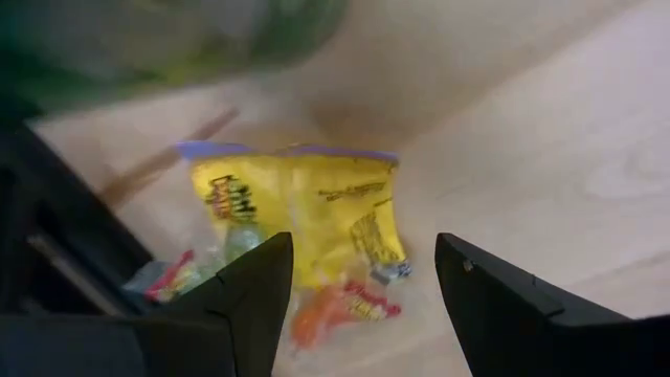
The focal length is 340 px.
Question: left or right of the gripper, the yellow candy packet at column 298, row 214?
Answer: left

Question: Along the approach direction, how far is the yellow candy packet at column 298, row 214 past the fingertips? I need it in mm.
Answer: 22

